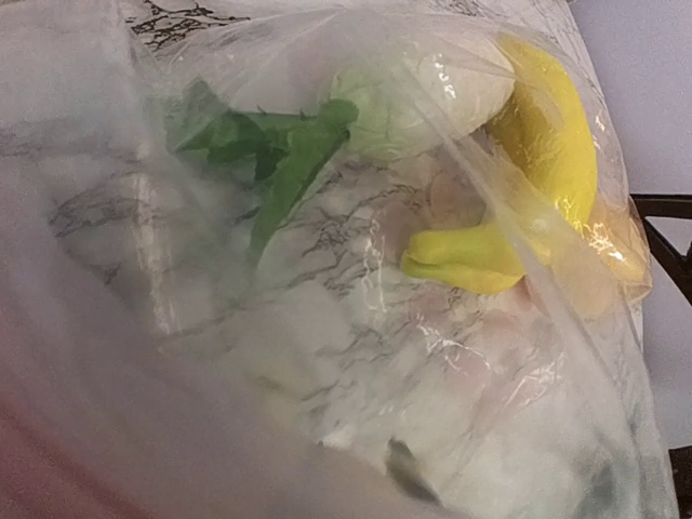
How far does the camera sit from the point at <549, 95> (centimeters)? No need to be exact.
It's roughly 14 cm from the lens.

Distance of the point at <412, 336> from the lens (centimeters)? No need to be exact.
16 cm.

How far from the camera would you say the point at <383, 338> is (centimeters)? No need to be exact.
Maybe 15 cm.

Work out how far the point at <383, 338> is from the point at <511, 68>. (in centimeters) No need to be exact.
About 14 cm.

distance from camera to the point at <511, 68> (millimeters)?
Around 142 mm.

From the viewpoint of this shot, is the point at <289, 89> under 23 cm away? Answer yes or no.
yes

